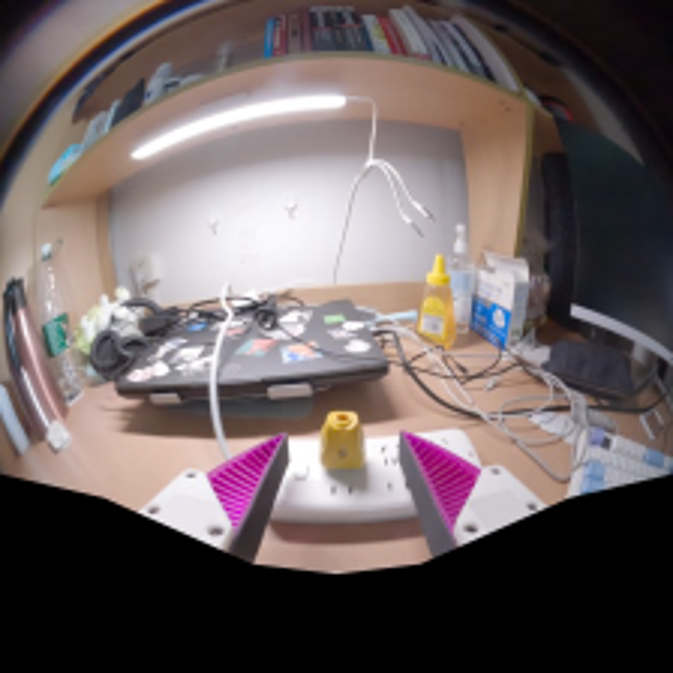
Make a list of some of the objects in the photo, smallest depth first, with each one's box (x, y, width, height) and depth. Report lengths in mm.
- white power strip: [270, 430, 211, 93], 166 mm
- yellow plastic plug: [321, 412, 43, 57], 168 mm
- black laptop with stickers: [114, 300, 274, 106], 311 mm
- blue and white box: [472, 252, 57, 97], 382 mm
- yellow glue bottle: [418, 255, 39, 94], 397 mm
- clear pump bottle: [448, 222, 27, 111], 424 mm

